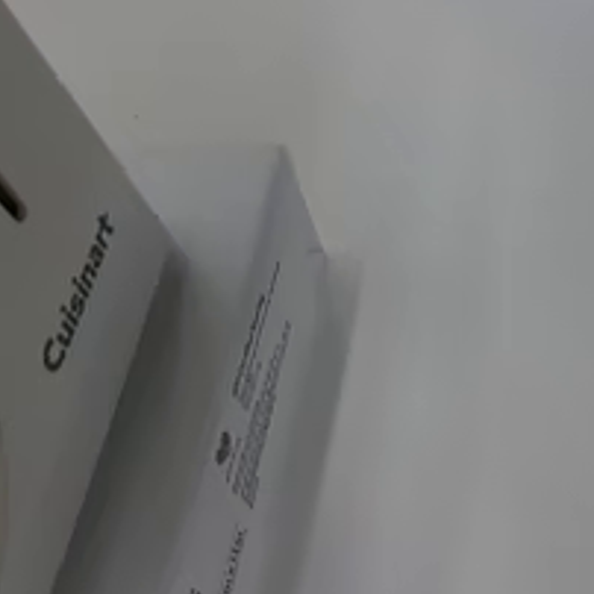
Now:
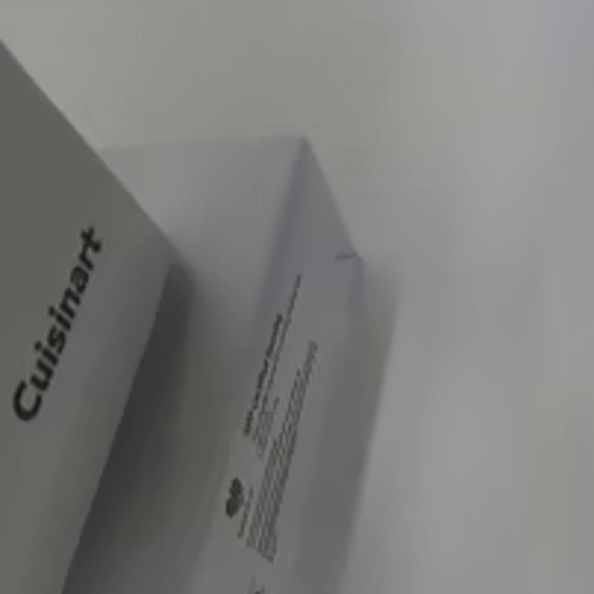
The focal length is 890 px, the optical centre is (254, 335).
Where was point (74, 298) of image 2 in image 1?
[92, 272]
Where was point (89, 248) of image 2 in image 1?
[104, 230]
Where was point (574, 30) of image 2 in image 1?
[513, 64]
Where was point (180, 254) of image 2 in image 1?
[175, 243]
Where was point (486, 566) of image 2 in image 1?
[435, 513]
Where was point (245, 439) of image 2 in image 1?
[233, 400]
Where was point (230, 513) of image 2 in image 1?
[219, 461]
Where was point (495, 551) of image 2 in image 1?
[442, 500]
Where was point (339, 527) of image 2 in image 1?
[309, 485]
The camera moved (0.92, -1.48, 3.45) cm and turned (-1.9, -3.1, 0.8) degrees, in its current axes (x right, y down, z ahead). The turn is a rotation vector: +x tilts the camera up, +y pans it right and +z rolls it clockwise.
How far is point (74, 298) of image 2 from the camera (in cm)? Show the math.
In image 1: (92, 272)
Lens distortion: small
Corrected for the turn = (92, 272) rotated by (1.9, 3.1, -0.8) degrees = (140, 245)
Parallax in x = 140 - 74 = 66 px
Pixels from centre = 140 - 254 = -114 px
Depth = (focal length * move right - pixels from centre * move ahead) / parallax = (890 * 0.92 - (-114) * 3.45) / 66 = (818.8 - (-393.3)) / 66 = 1212.1 / 66 = 18.4 cm
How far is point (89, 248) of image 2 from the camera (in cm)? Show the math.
In image 1: (104, 230)
Lens distortion: small
Corrected for the turn = (104, 230) rotated by (1.9, 3.1, -0.8) degrees = (151, 203)
Parallax in x = 151 - 89 = 62 px
Pixels from centre = 151 - 254 = -103 px
Depth = (focal length * move right - pixels from centre * move ahead) / parallax = (890 * 0.92 - (-103) * 3.45) / 62 = (818.8 - (-355.35)) / 62 = 1174.15 / 62 = 18.9 cm
